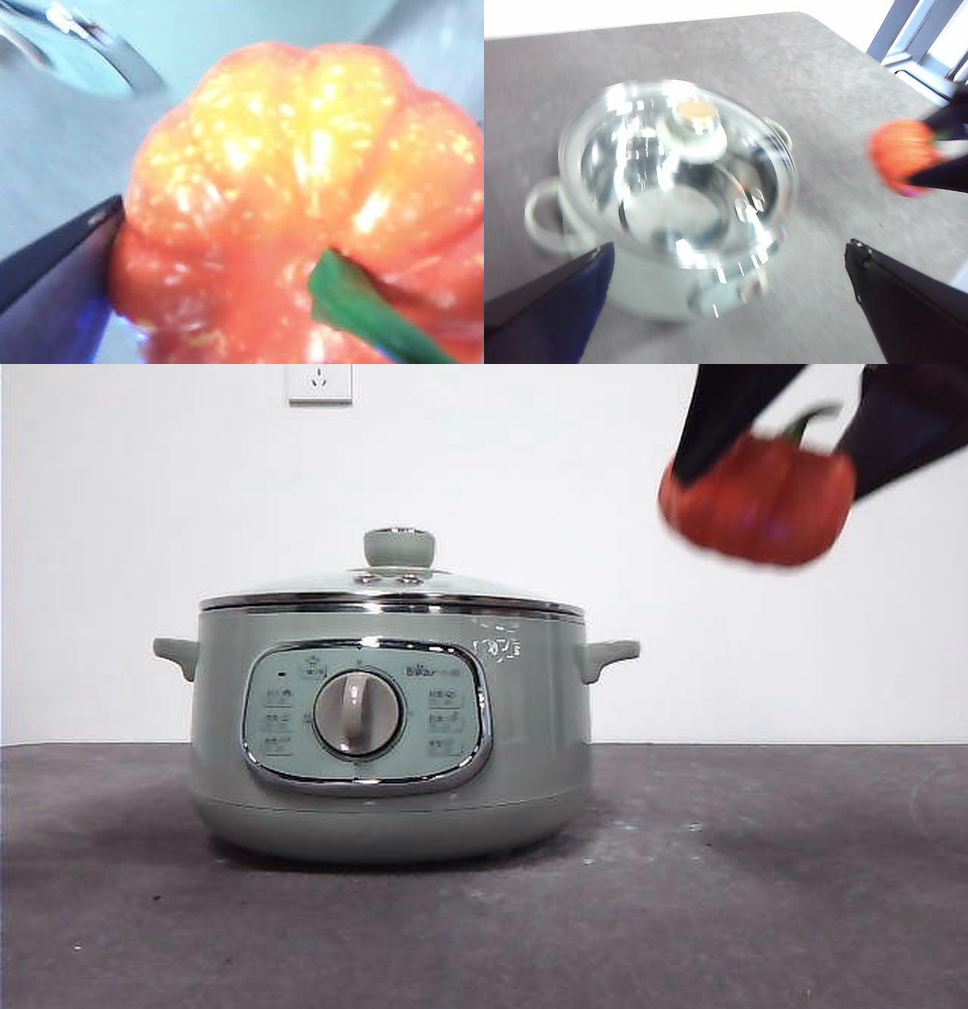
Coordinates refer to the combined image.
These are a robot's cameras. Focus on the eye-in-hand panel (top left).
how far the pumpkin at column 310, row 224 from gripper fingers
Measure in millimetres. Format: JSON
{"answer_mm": 31}
